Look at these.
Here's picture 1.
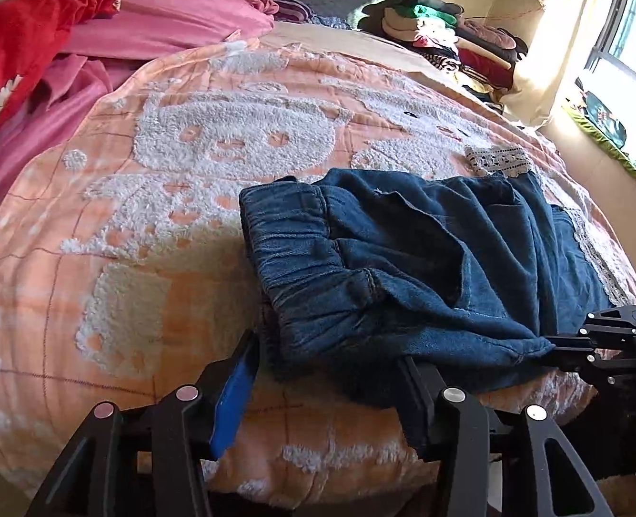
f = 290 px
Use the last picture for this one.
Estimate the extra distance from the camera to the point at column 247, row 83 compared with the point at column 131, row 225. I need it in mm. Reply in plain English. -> The point at column 247, row 83 sits 229 millimeters further back.
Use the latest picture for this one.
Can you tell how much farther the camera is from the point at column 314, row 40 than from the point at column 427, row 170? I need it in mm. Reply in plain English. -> Roughly 553 millimeters farther from the camera.
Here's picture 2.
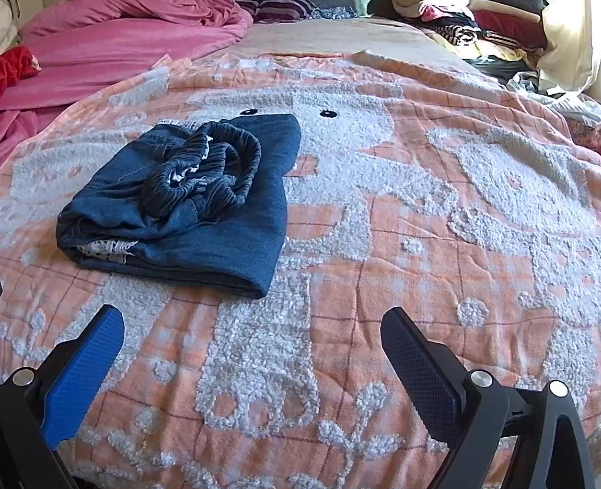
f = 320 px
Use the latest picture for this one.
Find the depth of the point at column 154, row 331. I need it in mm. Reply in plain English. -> I'd say 199 millimeters.
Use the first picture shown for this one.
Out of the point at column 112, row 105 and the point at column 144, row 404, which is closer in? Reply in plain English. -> The point at column 144, row 404 is nearer.
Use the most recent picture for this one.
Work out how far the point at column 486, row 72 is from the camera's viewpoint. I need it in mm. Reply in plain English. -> Somewhere near 1298 millimeters.
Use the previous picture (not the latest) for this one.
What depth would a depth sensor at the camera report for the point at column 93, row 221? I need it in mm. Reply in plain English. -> It's roughly 165 millimeters from the lens.
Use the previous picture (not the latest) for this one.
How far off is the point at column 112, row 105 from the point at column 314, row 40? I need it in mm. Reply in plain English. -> Around 891 millimeters, point to point.
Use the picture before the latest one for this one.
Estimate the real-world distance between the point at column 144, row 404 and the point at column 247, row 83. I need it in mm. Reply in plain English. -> 452 millimeters
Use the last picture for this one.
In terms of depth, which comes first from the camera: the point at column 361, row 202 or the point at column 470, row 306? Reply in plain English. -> The point at column 470, row 306.
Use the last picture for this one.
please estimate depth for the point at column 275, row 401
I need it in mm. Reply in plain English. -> Its depth is about 169 millimeters.
